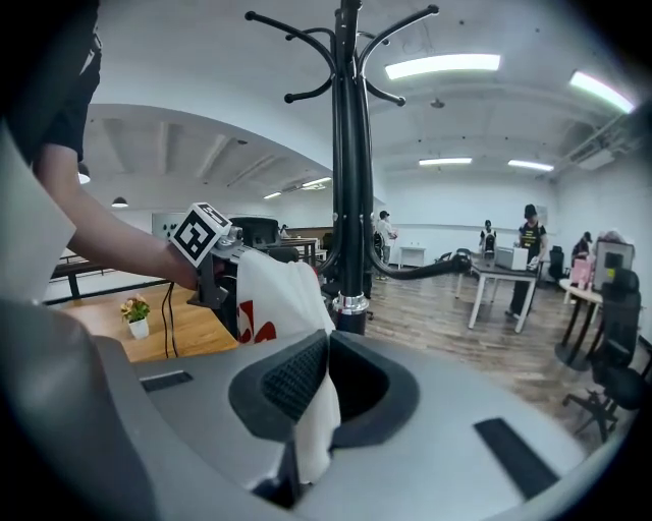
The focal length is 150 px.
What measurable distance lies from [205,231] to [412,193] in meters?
5.239

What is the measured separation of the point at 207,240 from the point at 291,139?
2.026 meters

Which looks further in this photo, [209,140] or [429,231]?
[429,231]

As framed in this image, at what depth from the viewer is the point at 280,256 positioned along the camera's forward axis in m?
0.829

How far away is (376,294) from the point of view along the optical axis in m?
2.678

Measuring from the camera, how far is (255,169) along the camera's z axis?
4.436 metres

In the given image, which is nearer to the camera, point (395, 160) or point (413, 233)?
point (395, 160)

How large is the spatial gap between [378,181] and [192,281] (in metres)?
4.680

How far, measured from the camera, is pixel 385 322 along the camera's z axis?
5.896 feet

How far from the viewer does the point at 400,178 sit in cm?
429.4

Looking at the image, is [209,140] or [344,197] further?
[209,140]

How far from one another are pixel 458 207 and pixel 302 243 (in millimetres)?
4480

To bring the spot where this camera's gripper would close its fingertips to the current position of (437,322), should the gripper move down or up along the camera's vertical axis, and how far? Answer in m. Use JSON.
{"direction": "down", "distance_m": 0.783}

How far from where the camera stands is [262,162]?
13.357 feet

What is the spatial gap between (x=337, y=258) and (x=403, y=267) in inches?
201.78

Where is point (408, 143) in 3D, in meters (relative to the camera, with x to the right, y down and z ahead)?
(1.958, -2.794, 3.014)

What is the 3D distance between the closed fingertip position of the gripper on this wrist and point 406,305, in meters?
2.529

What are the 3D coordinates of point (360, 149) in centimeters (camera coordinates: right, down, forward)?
(4.3, -14.5, 17.8)

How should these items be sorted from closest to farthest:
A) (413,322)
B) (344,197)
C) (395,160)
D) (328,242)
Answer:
1. (344,197)
2. (413,322)
3. (395,160)
4. (328,242)

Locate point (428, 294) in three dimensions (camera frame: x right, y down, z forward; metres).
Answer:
(1.875, 0.694, 2.542)

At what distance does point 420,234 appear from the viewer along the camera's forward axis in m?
4.289

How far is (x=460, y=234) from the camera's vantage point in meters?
3.582

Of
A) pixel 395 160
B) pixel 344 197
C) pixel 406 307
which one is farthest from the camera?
pixel 395 160

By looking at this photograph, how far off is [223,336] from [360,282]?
510mm

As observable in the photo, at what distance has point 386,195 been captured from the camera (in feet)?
15.228

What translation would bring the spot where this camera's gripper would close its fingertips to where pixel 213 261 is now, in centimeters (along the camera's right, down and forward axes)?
(-15.6, -4.8, 8.3)

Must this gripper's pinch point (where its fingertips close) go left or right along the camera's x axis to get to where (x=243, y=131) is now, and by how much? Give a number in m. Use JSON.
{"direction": "left", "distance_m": 0.819}
